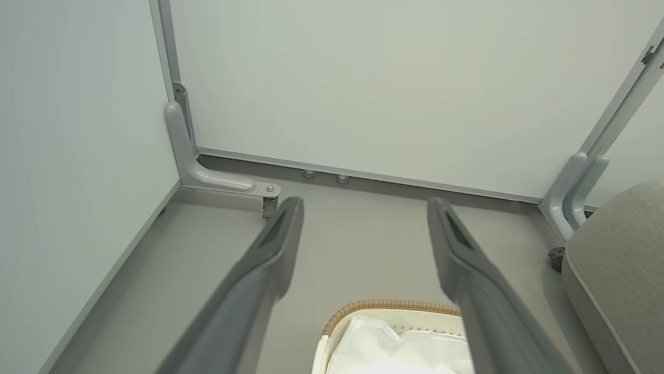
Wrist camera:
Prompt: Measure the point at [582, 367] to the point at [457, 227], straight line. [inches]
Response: 27.9

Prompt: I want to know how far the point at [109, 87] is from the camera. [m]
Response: 0.489

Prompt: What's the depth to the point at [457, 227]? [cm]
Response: 9.5

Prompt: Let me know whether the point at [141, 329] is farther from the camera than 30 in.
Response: No.

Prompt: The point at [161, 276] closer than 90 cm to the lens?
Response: Yes.

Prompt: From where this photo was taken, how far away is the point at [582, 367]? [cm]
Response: 52.4

